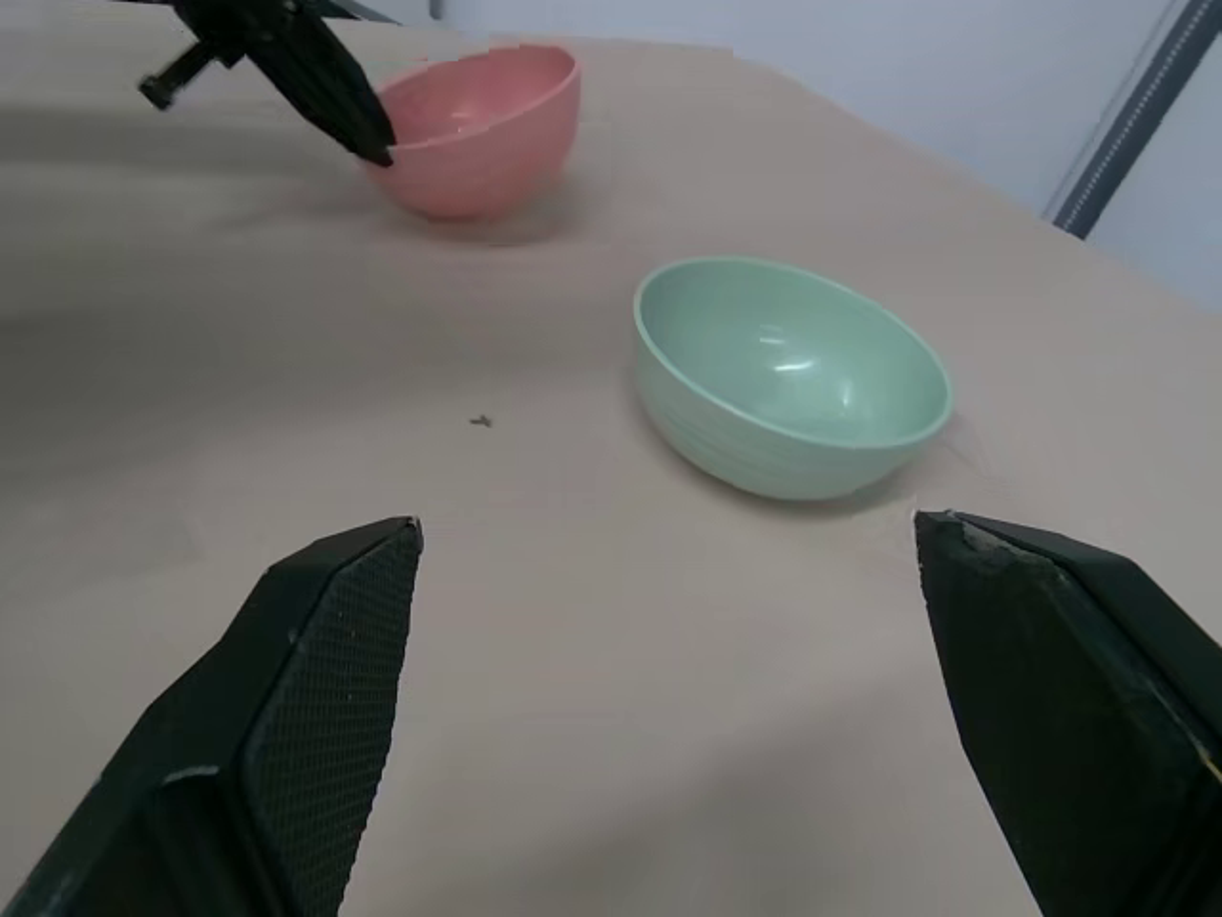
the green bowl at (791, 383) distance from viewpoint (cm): 33.6
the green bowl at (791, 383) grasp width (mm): 113
